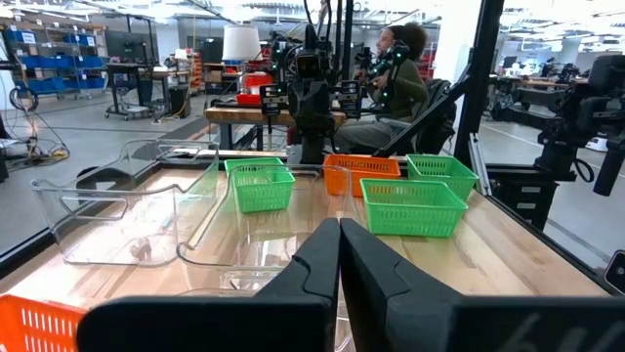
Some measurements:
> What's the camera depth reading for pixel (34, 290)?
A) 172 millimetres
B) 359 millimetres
B)
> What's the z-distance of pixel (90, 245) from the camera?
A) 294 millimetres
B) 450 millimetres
B)
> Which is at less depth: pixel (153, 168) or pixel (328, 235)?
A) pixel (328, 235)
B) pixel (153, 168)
A)
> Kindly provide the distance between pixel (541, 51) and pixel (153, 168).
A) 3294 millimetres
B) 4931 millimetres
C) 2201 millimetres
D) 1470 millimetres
B)
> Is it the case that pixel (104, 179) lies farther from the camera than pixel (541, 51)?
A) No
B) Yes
A)
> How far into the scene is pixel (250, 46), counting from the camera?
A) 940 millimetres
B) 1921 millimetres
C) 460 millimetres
B)
